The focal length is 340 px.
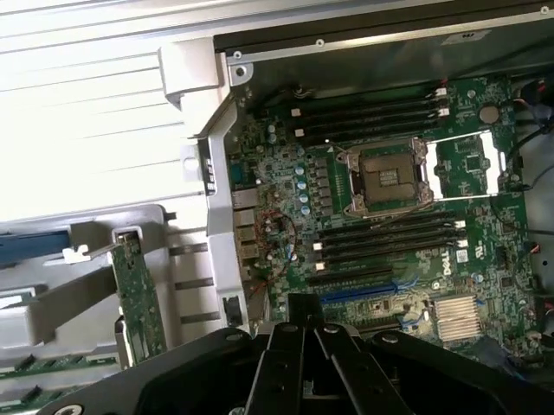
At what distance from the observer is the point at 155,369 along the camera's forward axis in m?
0.087

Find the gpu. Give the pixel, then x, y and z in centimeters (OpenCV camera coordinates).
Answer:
(138, 298), at (-13.2, 8.3, 32.3)

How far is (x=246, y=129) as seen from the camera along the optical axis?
0.354 metres

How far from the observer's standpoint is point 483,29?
23.5 centimetres

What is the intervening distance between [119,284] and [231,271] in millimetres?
143

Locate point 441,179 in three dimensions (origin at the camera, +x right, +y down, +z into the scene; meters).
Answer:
(0.173, -0.034, 0.354)

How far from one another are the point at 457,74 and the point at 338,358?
1.130 feet

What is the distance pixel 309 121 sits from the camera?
34.7 centimetres

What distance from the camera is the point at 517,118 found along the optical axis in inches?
13.95

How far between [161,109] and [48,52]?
141 millimetres

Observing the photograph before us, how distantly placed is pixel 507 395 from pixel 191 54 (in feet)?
0.697

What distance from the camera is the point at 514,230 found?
1.175ft

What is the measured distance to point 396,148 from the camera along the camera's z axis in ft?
1.160

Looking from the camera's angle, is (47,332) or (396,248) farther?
(396,248)

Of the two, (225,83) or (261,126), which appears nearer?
(225,83)

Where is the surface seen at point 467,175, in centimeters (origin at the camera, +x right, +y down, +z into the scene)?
(20.1, -3.7, 35.5)

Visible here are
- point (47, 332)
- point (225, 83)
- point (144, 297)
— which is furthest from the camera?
point (144, 297)

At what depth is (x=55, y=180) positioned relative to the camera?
0.379 meters

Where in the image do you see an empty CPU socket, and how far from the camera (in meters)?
[384, 178], 0.354 meters
